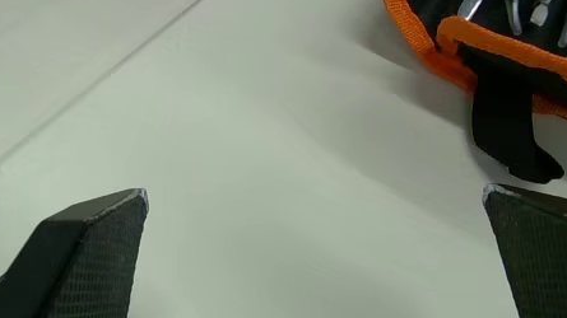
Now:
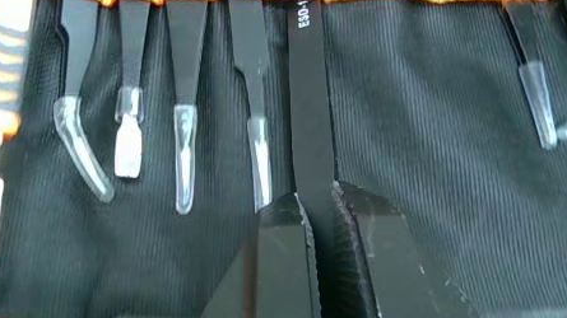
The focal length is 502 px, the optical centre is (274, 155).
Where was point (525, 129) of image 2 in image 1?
out of view
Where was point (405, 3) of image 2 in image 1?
out of view
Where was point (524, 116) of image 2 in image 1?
out of view
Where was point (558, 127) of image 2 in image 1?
out of view
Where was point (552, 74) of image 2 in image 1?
out of view
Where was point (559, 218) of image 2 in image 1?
out of view
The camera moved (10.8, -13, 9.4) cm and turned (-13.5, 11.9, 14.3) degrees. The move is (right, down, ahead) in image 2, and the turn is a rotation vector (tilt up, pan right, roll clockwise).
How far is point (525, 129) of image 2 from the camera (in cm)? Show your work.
Same point in image 1: out of view, so can't triangulate
Estimated depth ≈ 12.5 cm
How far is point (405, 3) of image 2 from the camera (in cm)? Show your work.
Same point in image 1: out of view, so can't triangulate
Estimated depth ≈ 13.5 cm
